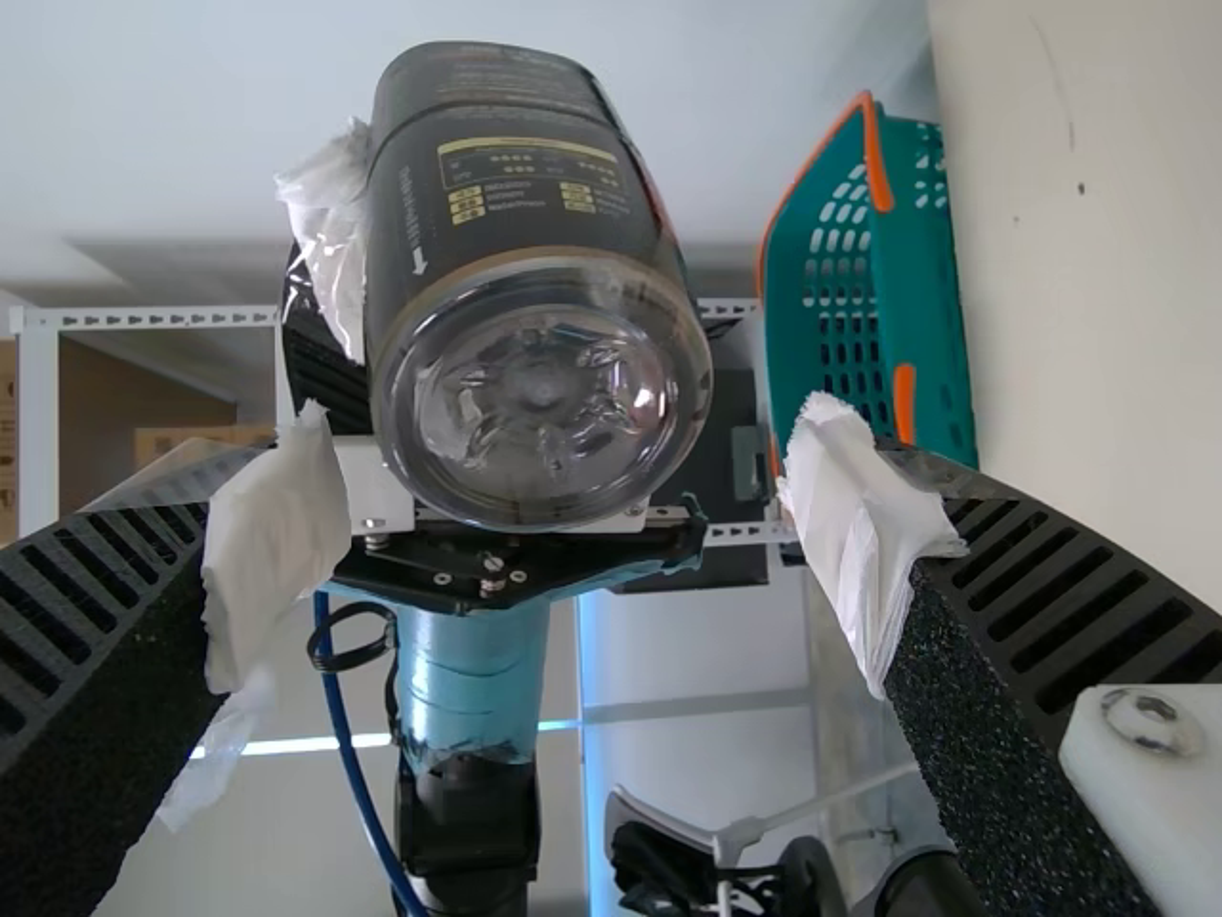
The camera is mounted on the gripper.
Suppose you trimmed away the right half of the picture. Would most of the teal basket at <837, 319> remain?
no
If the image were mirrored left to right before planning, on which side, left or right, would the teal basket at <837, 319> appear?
left
